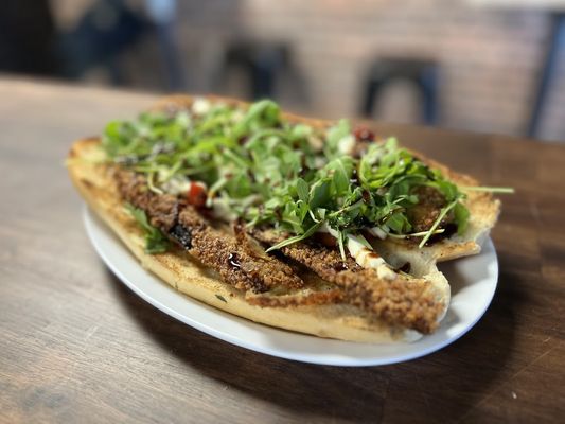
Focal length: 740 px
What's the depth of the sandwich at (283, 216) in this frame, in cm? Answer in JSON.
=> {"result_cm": 42.2}
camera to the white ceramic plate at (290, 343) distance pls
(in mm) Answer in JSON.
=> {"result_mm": 372}
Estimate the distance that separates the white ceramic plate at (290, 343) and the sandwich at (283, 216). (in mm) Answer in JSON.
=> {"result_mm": 81}
